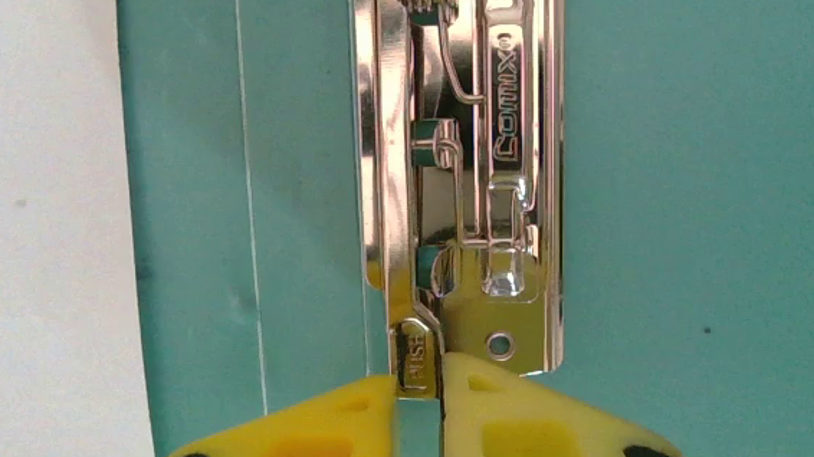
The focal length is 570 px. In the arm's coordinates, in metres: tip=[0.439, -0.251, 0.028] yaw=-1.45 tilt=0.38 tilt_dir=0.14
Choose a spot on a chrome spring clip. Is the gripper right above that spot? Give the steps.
Chrome spring clip: at (460, 119)
Spot straight below the gripper: (417, 387)
Gap right in the picture ≈ 0.007 m
Gap up in the picture ≈ 0.044 m
Picture right, in the arm's axes = (cos(yaw), sin(yaw)) = (cos(-1.45), sin(-1.45)) = (0.121, -0.993)
Picture up, in the arm's axes = (-sin(yaw), cos(yaw)) = (0.993, 0.121)
Move = gap right * picture right + gap up * picture up = 0.007 * (0.121, -0.993) + 0.044 * (0.993, 0.121) = (0.045, -0.002) m
Goal = tip + move = (0.439, -0.251) + (0.045, -0.002) = (0.484, -0.253) m
Length of the move = sqrt(0.045^2 + (-0.002)^2) = 0.045 m
Lined up (within 0.02 m)? 0.045 >= 0.02, so no
